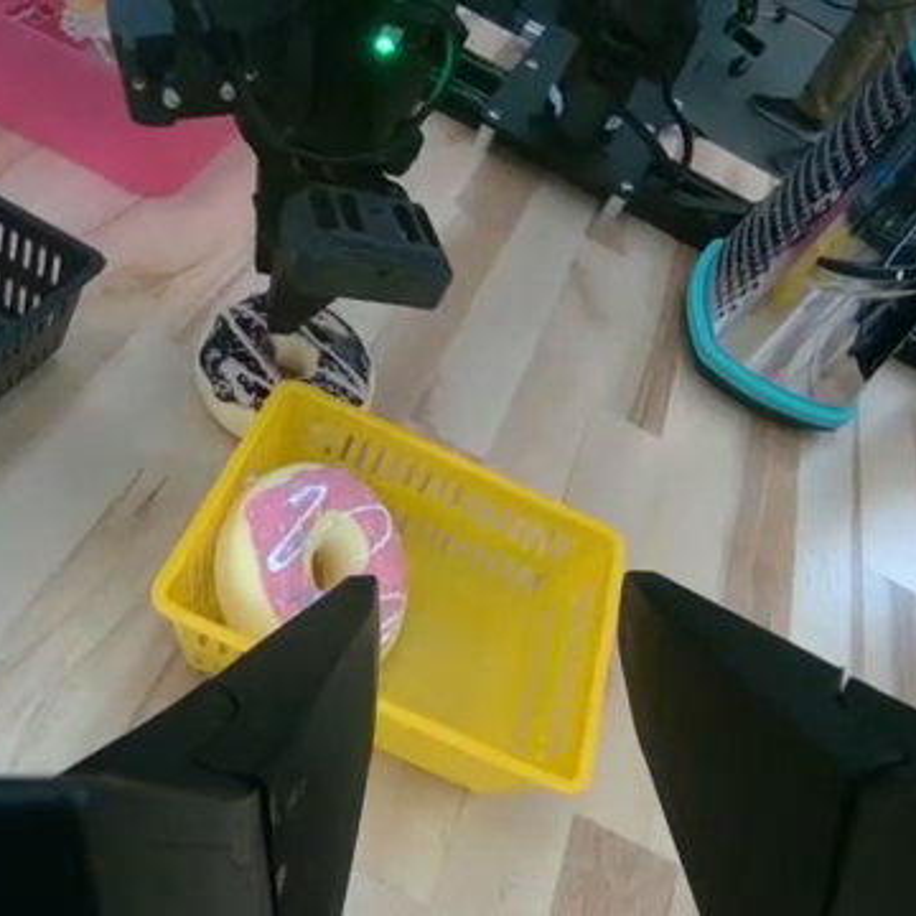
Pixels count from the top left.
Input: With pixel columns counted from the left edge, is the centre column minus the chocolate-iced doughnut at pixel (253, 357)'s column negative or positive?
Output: Positive
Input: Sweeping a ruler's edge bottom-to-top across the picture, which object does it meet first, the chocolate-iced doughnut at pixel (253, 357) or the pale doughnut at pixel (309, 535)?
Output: The pale doughnut
